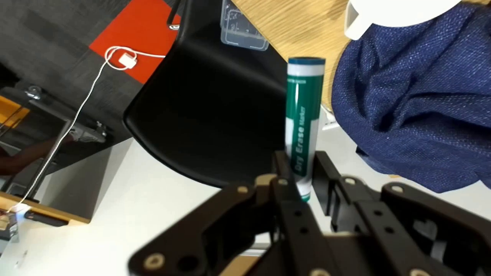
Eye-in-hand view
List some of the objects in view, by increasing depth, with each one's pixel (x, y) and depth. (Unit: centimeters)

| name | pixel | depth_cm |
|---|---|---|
| blue cloth | [414, 101] | 35.3 |
| clear plastic container | [237, 30] | 62.0 |
| black chair | [212, 112] | 72.4 |

